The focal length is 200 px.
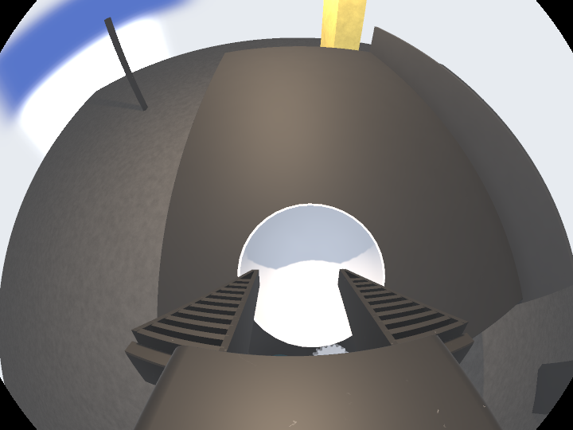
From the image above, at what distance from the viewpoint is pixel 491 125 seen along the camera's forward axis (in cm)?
29.8

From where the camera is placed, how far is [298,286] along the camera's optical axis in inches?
10.73

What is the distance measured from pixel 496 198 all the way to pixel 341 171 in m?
0.439

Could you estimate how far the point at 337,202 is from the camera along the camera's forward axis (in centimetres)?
34.0

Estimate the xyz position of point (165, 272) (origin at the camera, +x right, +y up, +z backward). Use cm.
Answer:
(-19.5, -9.3, -28.3)

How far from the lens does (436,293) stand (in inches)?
10.16

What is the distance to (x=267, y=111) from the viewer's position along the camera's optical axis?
0.470m

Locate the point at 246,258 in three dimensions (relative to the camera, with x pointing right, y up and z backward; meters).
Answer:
(-0.050, -0.054, -0.248)

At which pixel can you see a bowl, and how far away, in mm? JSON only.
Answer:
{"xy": [308, 271], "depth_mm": 282}

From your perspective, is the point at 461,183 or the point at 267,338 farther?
the point at 461,183

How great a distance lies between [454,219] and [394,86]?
0.549 m

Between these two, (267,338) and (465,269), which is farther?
(465,269)

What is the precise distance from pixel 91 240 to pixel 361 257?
1.785 meters

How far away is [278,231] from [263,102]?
1.281 feet

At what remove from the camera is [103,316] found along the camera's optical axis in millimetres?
811

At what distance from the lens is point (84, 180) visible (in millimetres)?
1352

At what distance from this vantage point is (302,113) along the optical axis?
1.520 ft

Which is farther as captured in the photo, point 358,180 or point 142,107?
point 142,107
